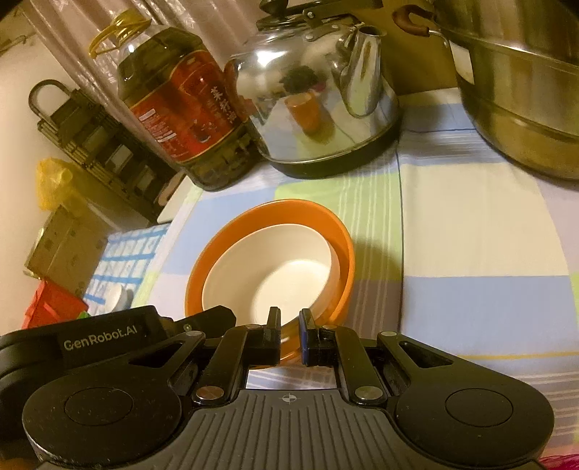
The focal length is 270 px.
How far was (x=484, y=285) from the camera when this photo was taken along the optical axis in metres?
0.18

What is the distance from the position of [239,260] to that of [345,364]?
0.16 m

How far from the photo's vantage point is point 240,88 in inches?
11.52

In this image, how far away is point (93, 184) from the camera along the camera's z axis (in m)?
1.52

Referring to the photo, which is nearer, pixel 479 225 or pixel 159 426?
pixel 159 426

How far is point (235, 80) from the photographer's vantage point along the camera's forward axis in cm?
29.1

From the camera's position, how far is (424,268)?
21.8 cm

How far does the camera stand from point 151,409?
0.05 metres

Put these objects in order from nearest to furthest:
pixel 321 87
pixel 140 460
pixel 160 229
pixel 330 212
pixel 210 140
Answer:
pixel 140 460, pixel 330 212, pixel 321 87, pixel 210 140, pixel 160 229

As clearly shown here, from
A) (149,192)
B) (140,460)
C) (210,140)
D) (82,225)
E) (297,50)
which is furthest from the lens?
(149,192)

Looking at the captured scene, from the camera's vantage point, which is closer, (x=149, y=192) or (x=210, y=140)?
(x=210, y=140)

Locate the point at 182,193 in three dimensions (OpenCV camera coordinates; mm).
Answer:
(-530, -284, 1285)

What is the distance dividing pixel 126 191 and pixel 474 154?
6.924ft

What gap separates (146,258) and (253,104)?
35.72 inches

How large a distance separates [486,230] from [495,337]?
0.334ft

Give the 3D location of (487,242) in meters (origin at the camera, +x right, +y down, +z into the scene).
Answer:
(0.183, -0.007, 0.198)

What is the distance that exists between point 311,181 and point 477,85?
24.6cm

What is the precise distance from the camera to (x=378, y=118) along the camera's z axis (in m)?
0.29

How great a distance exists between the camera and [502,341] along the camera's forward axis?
0.494 ft

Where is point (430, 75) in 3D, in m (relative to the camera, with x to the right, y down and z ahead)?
(0.237, -0.288, 0.332)

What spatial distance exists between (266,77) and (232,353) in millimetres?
300

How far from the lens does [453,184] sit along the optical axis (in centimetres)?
24.7

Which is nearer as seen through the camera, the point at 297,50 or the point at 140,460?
the point at 140,460
